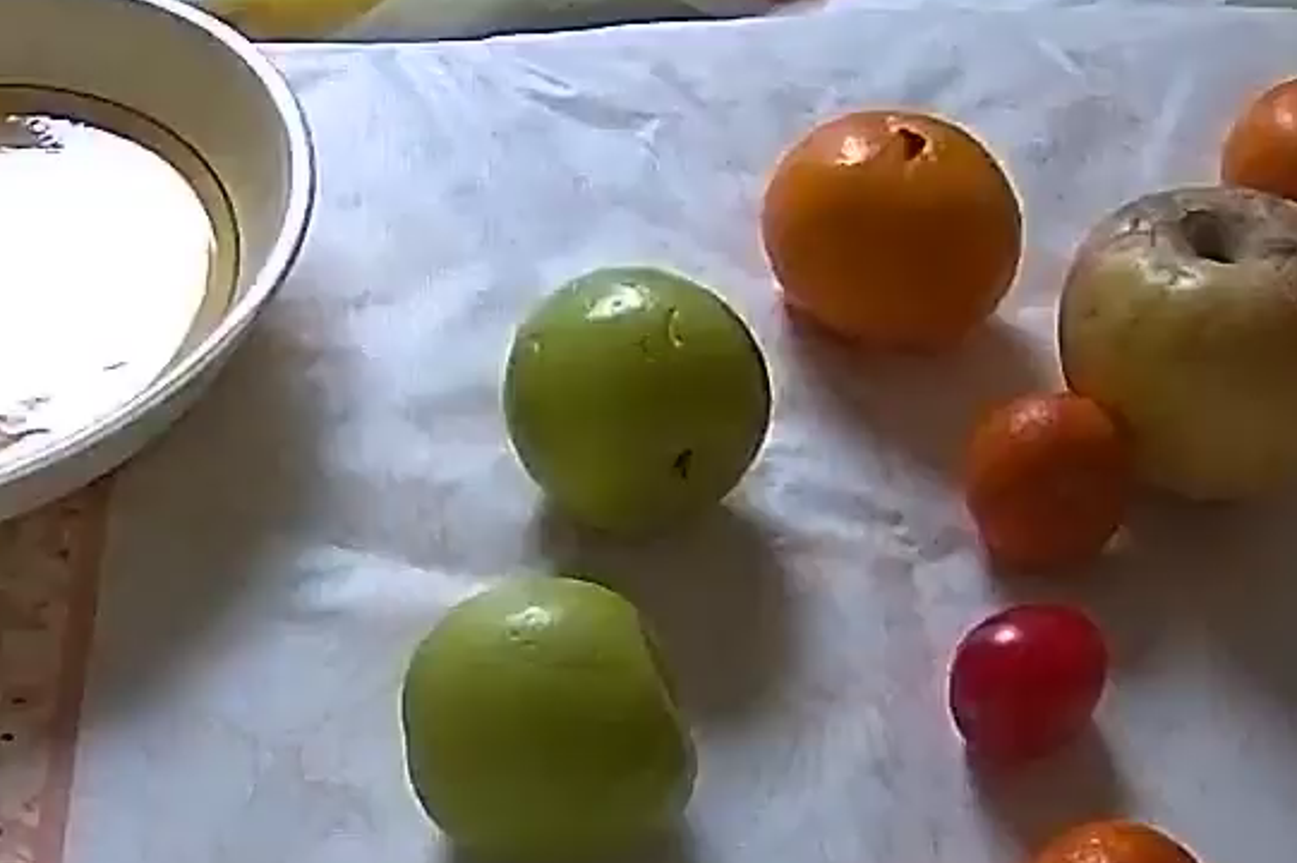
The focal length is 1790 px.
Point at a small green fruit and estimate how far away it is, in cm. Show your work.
Pixel: (538, 717)
Opposite edges: (486, 589), (586, 856)
Apparent size = sqrt((586 - 486)^2 + (856 - 589)^2) = 285 px
Real size ≈ 4.9 cm
Depth = focal length * real size / apparent size = 1790 * 4.9 / 285 = 30.8 cm
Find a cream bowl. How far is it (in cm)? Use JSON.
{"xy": [140, 56], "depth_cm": 45.2}
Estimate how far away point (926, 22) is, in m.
0.504
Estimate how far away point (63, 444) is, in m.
0.344
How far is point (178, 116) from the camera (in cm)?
44.6
